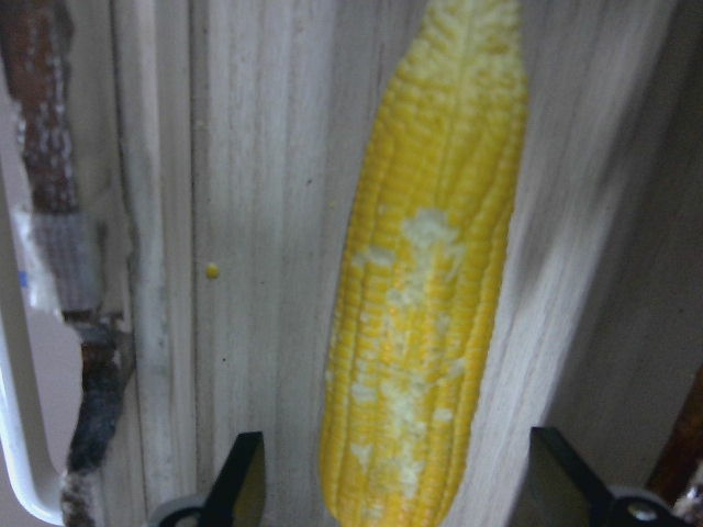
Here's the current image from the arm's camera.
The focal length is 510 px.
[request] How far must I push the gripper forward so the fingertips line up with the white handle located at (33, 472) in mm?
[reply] ~6 millimeters
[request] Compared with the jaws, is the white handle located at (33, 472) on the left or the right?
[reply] left
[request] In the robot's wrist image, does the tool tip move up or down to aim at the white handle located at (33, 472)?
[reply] down
